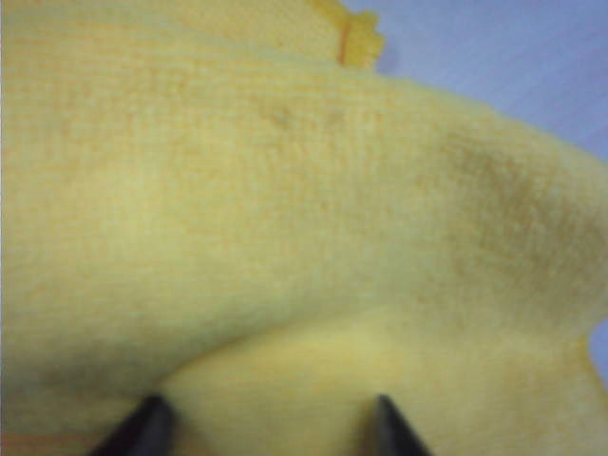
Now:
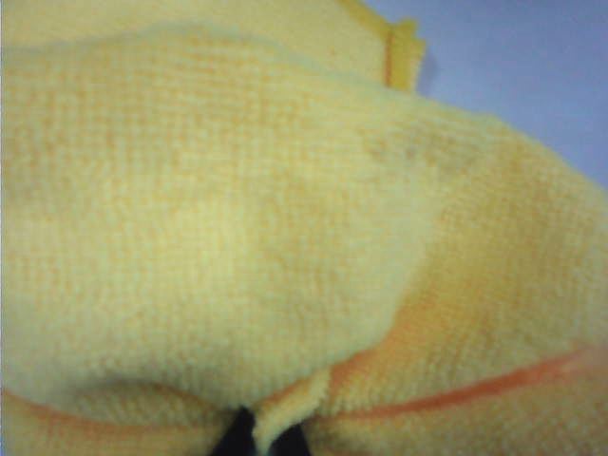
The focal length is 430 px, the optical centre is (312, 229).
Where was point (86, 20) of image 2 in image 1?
out of view
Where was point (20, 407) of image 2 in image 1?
out of view
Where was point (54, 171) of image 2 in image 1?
out of view
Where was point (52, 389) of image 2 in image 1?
out of view
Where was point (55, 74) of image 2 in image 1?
out of view
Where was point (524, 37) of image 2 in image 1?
out of view
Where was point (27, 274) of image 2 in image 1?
out of view
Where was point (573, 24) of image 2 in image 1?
out of view
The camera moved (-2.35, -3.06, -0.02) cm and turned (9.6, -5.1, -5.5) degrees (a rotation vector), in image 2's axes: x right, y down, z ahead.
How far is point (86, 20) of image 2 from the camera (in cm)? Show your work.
Match in image 1: out of view, so can't triangulate
Depth ~ 10.6 cm
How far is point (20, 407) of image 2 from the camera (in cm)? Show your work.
Match in image 1: out of view, so can't triangulate
Depth ~ 8.5 cm
